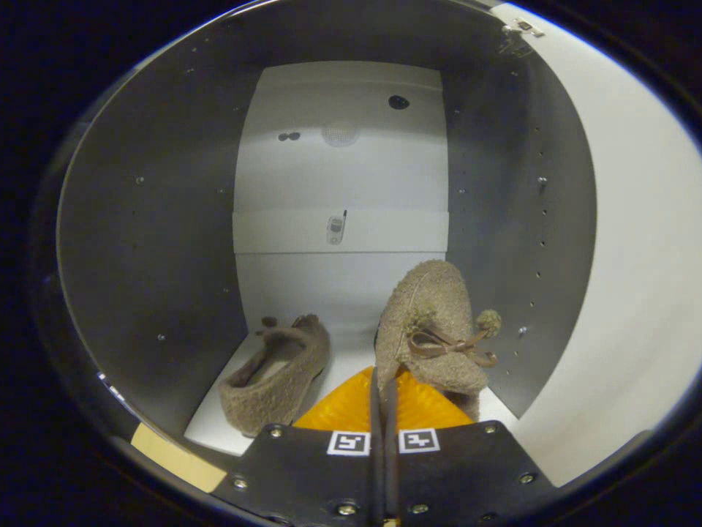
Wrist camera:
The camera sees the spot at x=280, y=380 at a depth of 176mm.
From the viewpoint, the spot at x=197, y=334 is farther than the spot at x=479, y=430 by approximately 175mm.
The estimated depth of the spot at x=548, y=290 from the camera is 146mm.
